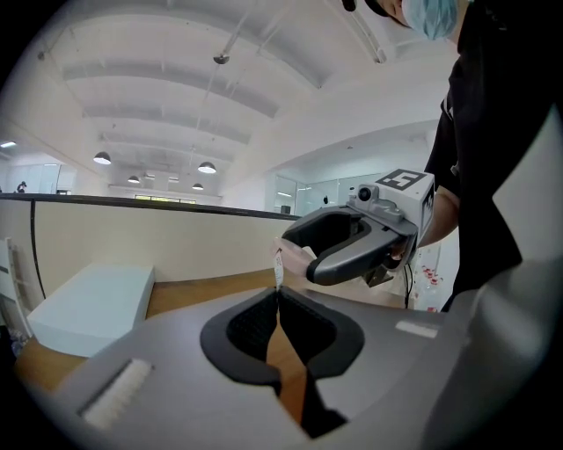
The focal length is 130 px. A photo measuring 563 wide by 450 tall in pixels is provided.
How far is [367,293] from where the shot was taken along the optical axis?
409 mm

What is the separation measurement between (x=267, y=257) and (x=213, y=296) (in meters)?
0.325

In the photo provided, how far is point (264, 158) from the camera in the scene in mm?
3428

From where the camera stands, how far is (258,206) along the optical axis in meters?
3.949

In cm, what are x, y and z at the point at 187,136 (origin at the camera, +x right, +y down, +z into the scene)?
(-291.2, -276.3, 333.0)

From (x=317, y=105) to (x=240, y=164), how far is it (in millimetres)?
3400

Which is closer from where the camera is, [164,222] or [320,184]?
[164,222]

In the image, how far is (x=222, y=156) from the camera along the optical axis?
4.681 meters

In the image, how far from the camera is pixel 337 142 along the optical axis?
1777 mm

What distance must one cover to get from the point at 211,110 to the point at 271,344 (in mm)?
4358

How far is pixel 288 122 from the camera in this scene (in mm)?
2630

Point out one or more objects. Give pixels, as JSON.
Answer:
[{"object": "tape", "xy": [279, 267]}]

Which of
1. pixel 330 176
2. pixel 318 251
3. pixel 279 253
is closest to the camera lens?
pixel 279 253

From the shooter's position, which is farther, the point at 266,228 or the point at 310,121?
the point at 310,121

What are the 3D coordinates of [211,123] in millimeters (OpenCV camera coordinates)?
(-1944, -2884, 3087)

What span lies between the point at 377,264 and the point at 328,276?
0.181 feet

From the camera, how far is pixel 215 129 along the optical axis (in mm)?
3360

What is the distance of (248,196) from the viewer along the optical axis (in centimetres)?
435.3
